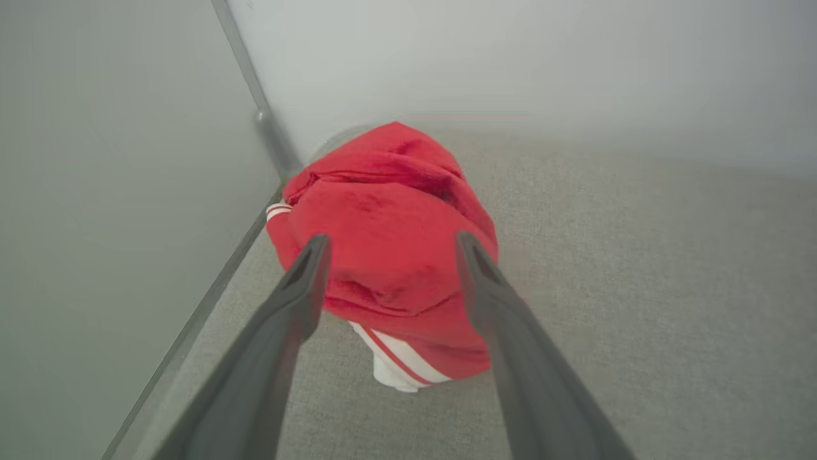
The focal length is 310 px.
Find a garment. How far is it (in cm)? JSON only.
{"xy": [381, 195], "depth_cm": 17.2}
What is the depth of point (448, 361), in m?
0.180
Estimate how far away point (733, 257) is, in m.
0.231
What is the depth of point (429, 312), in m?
0.167
